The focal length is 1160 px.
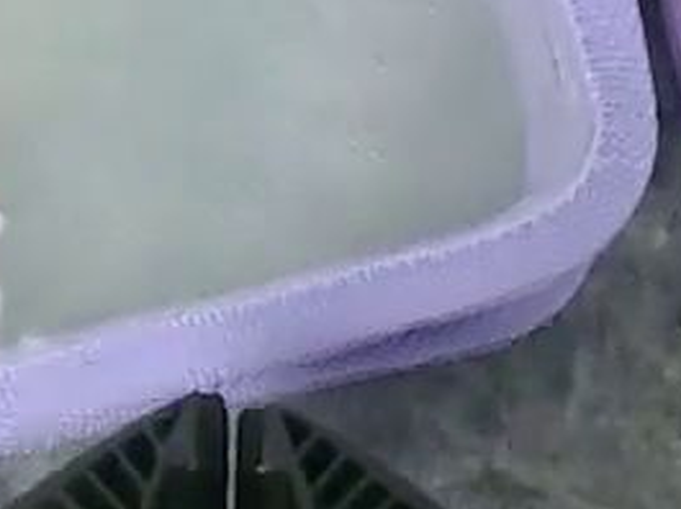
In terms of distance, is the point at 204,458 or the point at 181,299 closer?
the point at 204,458

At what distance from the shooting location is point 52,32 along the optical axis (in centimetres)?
17.6

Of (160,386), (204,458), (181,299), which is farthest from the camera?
(181,299)

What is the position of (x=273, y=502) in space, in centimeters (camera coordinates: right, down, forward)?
(-0.7, 2.5, 11.7)

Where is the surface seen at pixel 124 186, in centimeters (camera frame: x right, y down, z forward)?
(-3.2, -1.0, 17.1)

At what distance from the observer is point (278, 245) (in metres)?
0.169

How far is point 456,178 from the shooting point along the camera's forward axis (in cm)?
17.2

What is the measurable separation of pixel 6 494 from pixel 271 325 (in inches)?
1.86

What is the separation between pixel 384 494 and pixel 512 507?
0.053m

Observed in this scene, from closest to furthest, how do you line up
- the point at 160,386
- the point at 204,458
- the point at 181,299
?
the point at 204,458 < the point at 160,386 < the point at 181,299

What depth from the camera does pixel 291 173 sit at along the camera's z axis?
17.2 cm

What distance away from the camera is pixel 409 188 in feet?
0.563

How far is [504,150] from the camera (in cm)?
17.3

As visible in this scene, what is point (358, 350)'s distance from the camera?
0.535ft

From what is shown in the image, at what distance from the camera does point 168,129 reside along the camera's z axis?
17.3 centimetres

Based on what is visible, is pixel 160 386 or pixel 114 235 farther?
pixel 114 235

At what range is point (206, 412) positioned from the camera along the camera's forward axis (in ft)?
0.414

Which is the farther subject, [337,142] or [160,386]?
[337,142]

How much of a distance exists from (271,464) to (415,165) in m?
0.068

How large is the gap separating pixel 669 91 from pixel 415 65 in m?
0.039

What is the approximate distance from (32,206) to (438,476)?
71mm

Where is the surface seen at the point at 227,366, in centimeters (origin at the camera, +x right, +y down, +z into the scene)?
(-1.4, 1.4, 14.6)
